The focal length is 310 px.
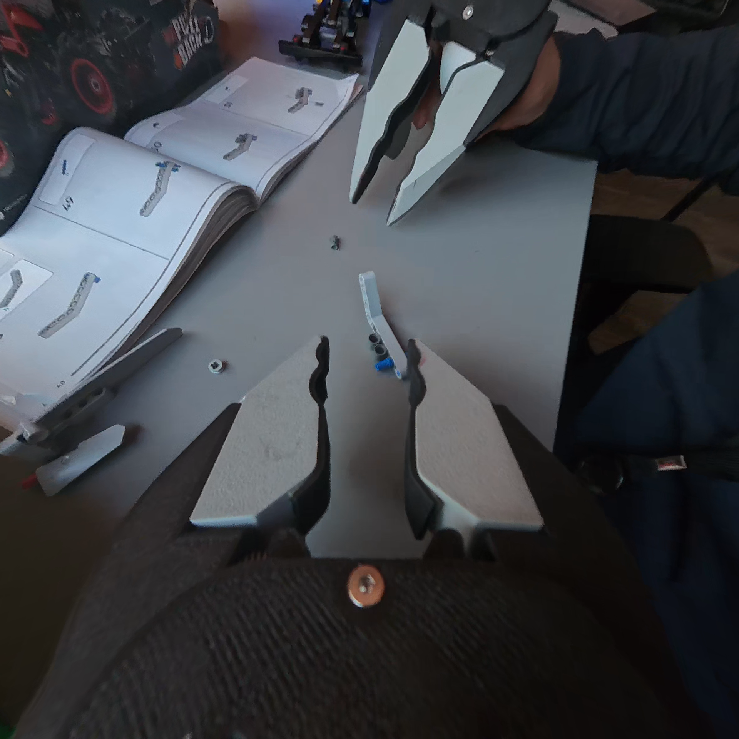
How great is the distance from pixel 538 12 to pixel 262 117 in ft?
0.732

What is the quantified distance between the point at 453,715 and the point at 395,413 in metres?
0.134

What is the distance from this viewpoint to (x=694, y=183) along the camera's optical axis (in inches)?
54.90

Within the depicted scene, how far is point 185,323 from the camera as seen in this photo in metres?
0.187

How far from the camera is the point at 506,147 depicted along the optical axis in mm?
285

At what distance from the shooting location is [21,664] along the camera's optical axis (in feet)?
0.389

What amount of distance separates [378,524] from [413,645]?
0.357ft

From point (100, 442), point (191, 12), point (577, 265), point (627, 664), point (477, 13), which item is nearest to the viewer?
point (627, 664)

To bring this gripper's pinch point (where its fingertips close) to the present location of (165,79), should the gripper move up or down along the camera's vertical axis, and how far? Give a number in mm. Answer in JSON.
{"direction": "up", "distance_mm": 234}

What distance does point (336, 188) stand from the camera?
0.248 m

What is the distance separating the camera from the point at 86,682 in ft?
0.142

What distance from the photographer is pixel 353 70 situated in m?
0.329

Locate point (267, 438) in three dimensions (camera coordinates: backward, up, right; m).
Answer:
(-0.081, -0.018, -0.027)

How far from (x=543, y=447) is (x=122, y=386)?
0.200 metres

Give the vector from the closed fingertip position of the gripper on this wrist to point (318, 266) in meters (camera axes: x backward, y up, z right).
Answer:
(-0.060, 0.055, -0.035)

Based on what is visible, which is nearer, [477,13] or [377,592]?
[377,592]

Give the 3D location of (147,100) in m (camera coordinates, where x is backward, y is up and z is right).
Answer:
(-0.258, 0.224, -0.184)

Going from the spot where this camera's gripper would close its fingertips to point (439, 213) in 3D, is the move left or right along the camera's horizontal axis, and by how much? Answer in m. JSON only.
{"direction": "right", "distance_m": 0.055}

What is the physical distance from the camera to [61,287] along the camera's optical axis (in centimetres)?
18.5

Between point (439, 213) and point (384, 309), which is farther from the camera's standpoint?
point (439, 213)

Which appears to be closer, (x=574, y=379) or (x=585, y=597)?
(x=585, y=597)

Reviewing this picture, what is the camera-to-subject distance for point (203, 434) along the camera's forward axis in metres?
0.083

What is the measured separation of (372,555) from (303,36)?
462 millimetres

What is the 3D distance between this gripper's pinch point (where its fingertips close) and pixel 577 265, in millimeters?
180

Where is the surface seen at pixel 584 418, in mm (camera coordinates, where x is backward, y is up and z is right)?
(-258, -40, 179)

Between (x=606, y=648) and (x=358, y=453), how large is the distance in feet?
0.402

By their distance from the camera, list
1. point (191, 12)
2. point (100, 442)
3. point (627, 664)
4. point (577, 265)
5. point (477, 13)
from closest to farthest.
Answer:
point (627, 664) < point (100, 442) < point (477, 13) < point (577, 265) < point (191, 12)
